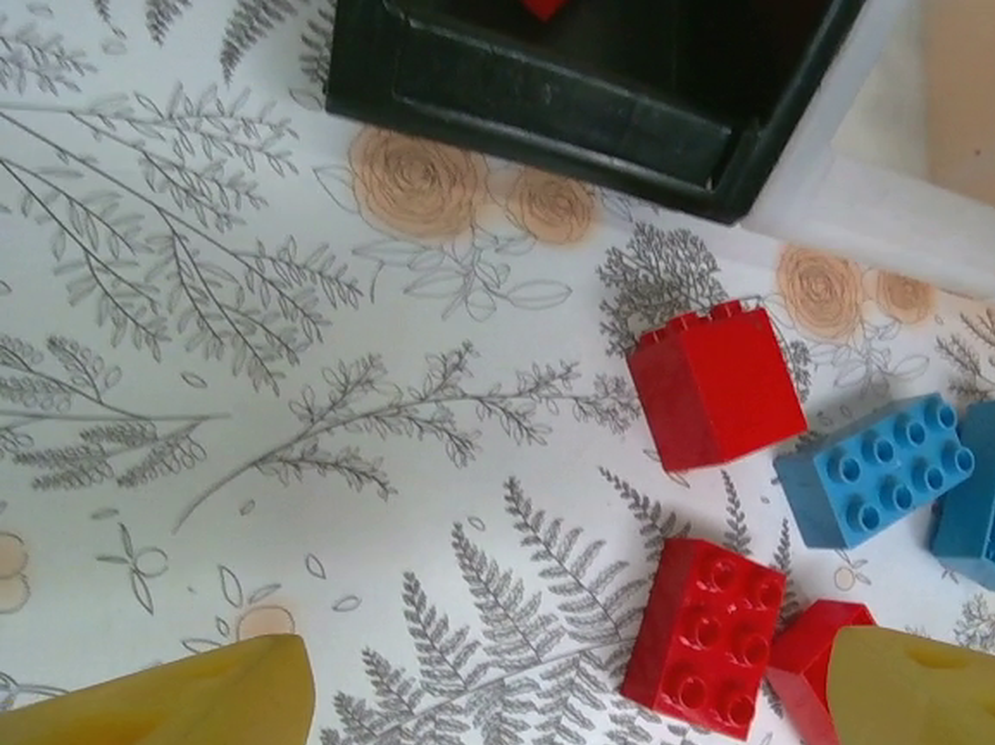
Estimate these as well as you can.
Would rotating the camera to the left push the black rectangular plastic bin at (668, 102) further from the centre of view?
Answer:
Yes.
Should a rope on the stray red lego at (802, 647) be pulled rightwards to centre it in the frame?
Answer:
No.
